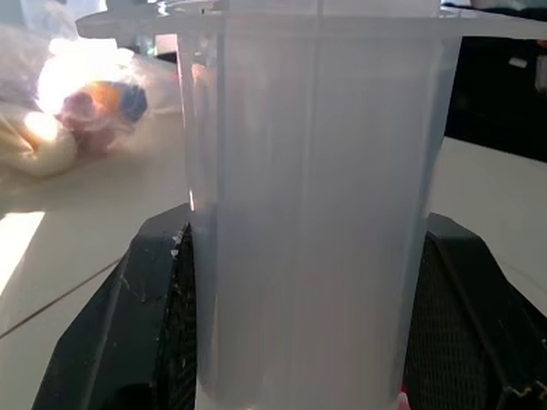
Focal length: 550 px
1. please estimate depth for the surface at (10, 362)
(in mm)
271 mm
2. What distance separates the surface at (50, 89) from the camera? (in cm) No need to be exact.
44 cm
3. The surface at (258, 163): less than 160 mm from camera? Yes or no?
Yes
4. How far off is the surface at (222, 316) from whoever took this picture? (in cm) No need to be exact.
8 cm
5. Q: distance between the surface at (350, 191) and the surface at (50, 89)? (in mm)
425 mm
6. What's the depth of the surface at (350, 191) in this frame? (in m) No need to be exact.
0.07 m
